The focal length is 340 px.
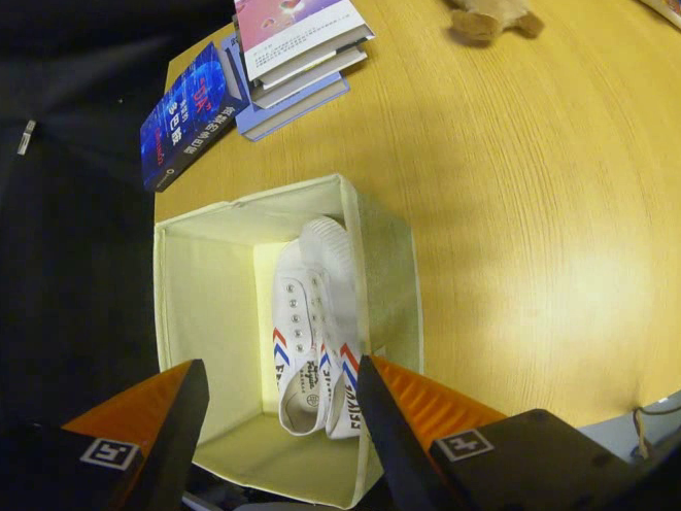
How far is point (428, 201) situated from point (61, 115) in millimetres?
1008

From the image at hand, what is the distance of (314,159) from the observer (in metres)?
0.41

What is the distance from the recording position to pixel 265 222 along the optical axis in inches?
11.67

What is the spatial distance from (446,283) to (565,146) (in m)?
0.21

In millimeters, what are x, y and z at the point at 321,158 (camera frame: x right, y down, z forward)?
(-21, -139, 407)

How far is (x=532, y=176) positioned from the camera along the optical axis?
295 millimetres

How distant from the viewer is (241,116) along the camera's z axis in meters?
0.42

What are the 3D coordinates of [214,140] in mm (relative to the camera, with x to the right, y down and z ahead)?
(-201, -215, 494)

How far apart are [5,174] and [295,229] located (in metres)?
0.86

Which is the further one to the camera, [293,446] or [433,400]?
[293,446]

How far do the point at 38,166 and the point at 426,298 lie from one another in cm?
98.3

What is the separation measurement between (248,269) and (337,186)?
229 millimetres

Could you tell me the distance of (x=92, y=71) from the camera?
1.904 ft

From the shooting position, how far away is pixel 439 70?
337 millimetres

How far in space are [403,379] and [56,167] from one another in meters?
1.01

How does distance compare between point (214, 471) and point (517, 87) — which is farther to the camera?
point (517, 87)

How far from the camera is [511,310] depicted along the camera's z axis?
30.4 cm

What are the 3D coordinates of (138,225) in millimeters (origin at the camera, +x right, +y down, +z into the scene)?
(-576, -94, 843)

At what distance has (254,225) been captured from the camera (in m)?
0.31

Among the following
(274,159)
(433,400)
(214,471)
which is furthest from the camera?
(274,159)

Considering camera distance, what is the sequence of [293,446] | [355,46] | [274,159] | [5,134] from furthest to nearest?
1. [5,134]
2. [274,159]
3. [355,46]
4. [293,446]

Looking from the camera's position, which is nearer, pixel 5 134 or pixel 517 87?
pixel 517 87

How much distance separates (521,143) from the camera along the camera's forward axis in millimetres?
299
